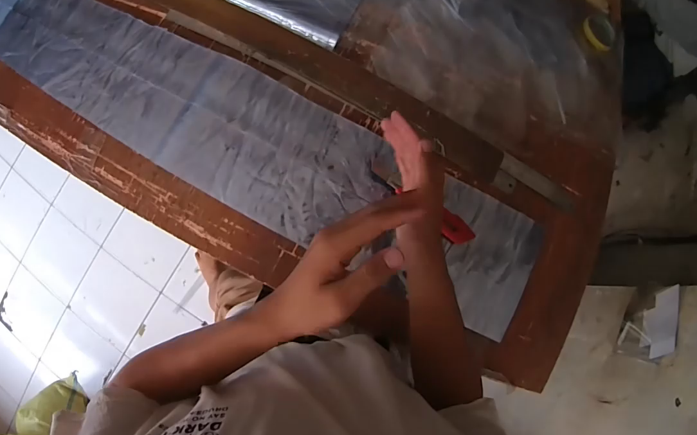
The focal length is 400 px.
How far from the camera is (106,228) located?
150.1 centimetres

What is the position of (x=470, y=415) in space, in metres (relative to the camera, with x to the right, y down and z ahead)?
(0.140, 0.221, 0.390)

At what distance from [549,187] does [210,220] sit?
1.849 ft

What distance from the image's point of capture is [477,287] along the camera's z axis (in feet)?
1.941

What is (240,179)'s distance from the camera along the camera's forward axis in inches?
21.96

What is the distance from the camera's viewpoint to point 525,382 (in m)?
0.602

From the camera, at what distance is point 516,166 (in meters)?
0.622

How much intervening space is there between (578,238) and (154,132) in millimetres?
743

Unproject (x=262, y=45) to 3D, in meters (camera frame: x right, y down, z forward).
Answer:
(-0.134, -0.274, 0.586)

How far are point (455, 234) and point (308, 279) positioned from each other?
34.3 cm

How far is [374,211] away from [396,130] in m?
0.169

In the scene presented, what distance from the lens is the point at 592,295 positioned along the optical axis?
0.898 meters

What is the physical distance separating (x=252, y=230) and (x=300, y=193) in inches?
3.46

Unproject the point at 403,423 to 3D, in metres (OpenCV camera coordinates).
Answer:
(0.047, 0.161, 0.281)

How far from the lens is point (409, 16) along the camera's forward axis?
2.062 ft

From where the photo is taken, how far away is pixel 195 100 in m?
0.550

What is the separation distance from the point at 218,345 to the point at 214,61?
1.399 ft

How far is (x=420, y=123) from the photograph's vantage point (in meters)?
0.606
